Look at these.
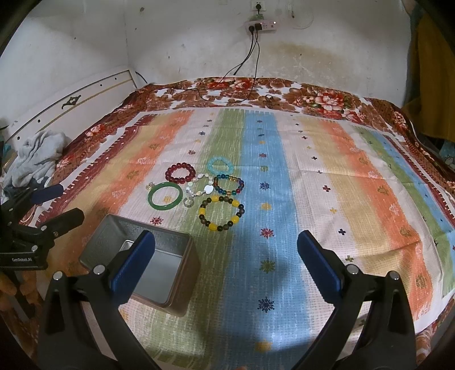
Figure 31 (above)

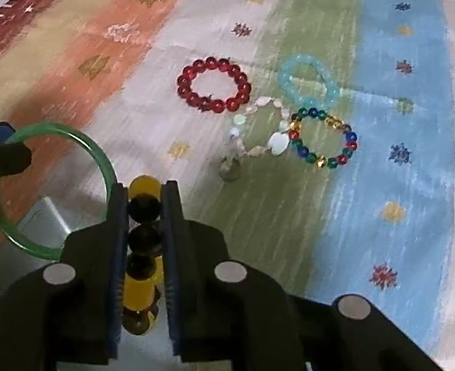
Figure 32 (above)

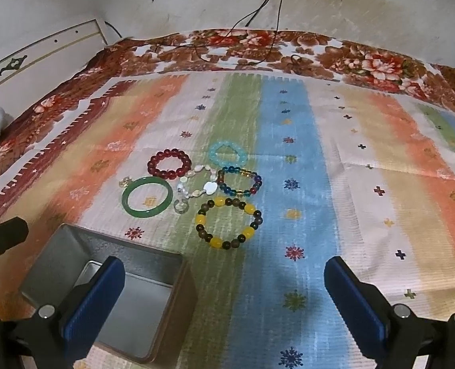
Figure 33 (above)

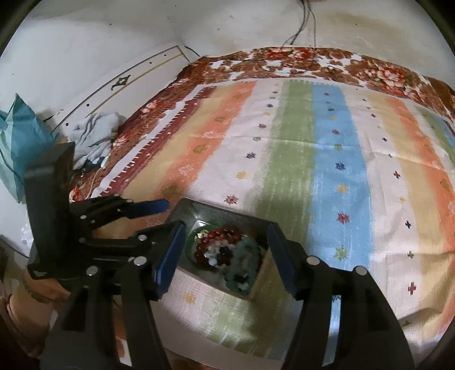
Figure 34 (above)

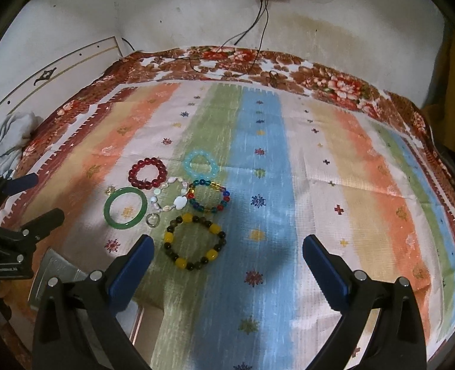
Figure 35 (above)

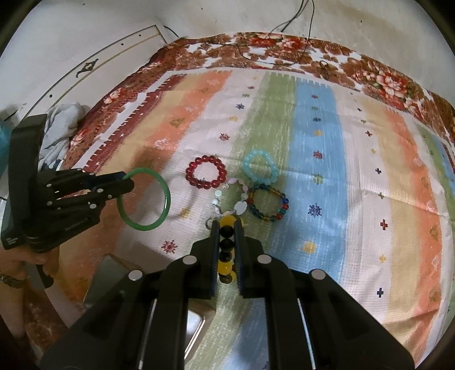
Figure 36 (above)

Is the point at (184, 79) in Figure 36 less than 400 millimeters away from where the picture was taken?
no
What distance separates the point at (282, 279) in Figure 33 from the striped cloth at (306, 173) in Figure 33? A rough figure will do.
Just about 182 millimeters.
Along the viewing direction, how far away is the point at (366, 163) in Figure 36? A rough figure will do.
272 millimeters from the camera.
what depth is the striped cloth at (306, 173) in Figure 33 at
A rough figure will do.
361 millimeters.
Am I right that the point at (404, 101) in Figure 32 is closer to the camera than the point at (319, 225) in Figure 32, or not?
no
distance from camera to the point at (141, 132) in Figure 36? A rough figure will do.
About 401 millimeters from the camera.
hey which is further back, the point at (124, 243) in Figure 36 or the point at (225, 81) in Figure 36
Farther: the point at (225, 81) in Figure 36
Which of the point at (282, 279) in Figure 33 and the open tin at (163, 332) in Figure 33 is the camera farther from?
Looks like the point at (282, 279) in Figure 33.
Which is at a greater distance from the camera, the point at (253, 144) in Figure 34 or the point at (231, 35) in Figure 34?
The point at (231, 35) in Figure 34 is the farther one.
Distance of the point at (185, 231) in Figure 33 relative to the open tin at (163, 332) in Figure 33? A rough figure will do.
Just about 157 millimeters.
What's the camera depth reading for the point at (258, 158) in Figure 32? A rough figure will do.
That's 344 millimeters.
